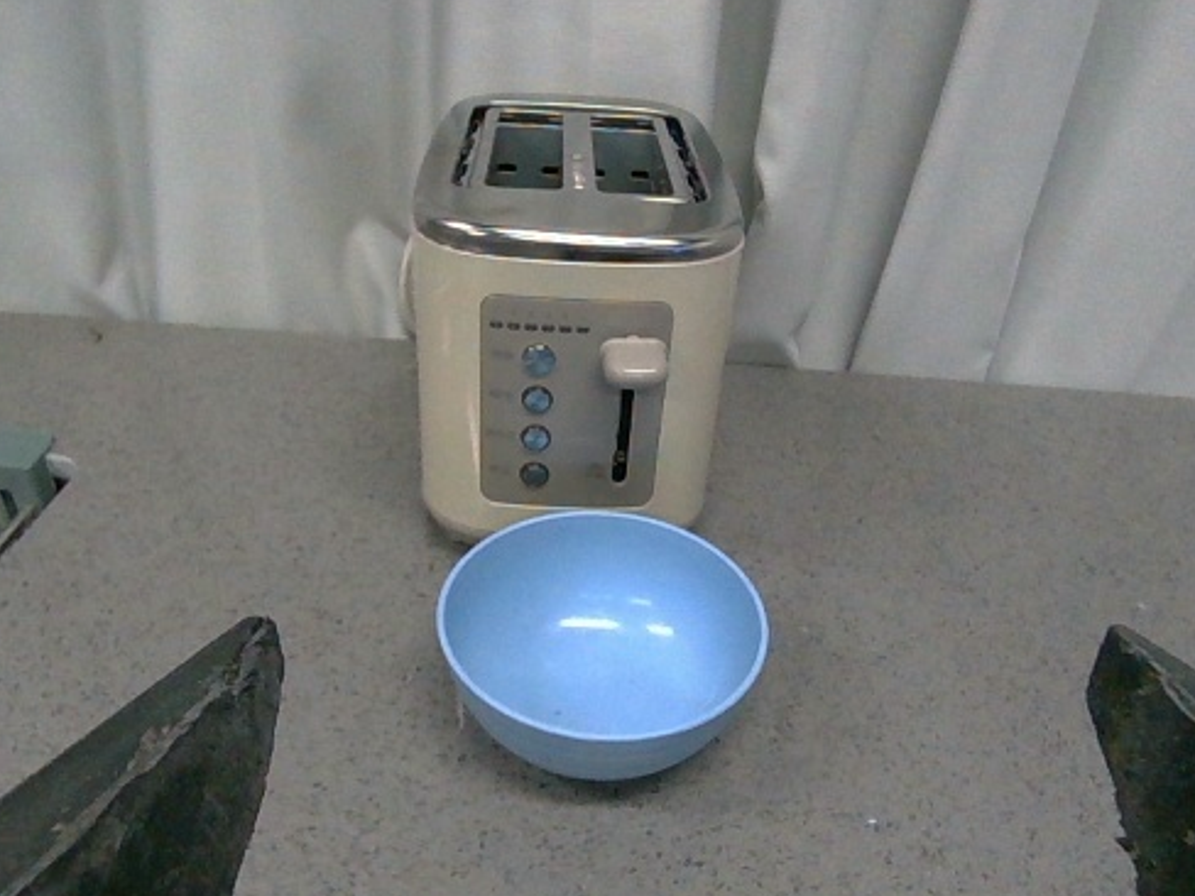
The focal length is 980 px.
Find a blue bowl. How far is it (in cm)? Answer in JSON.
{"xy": [601, 632], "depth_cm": 46.3}
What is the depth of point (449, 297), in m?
0.429
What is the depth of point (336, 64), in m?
0.622
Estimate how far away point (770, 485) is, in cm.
59.2
